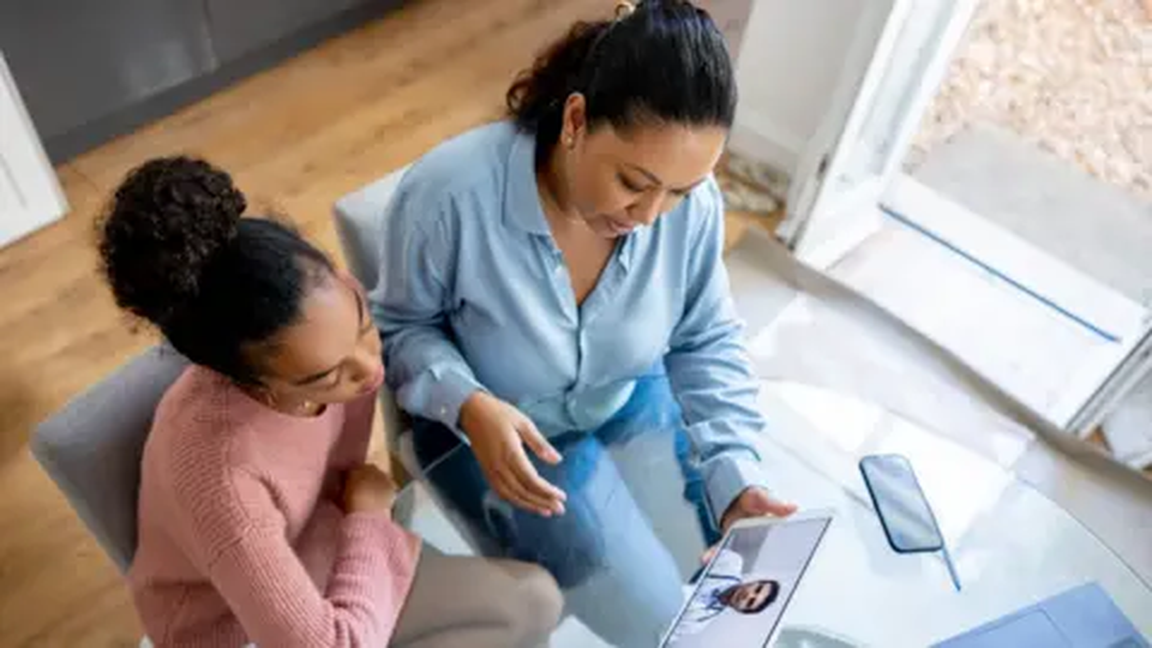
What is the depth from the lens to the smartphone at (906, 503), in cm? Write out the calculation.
Edges: (880, 454), (921, 552)
Real span across the line of sight: about 13.1 cm
Apparent span = sqrt((921 - 880)^2 + (552 - 454)^2) = 106 px
Focal length: about 920 px
Depth = focal length * real span / apparent span = 920 * 13.1 / 106 = 113.7 cm
